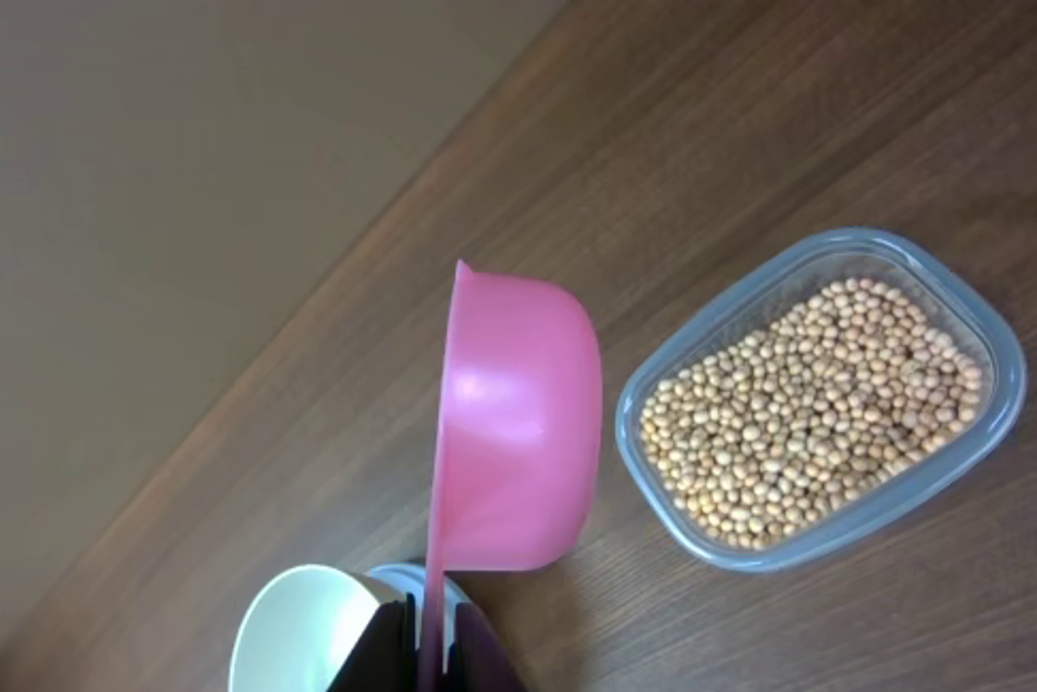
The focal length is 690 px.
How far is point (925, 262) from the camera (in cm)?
28.5
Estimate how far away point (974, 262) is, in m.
0.333
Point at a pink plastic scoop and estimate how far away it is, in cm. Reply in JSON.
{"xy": [516, 456], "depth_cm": 9.6}
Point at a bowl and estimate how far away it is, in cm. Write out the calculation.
Position in the image: (844, 254)
Opposite edges: (740, 282), (898, 518)
Span in pixels = √((898 − 740)² + (518 − 282)²) = 284 px
Actual span ≈ 12.2 cm
Distance = focal length × actual span / span in pixels = 690 × 12.2 / 284 = 29.6 cm
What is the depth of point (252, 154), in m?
0.504
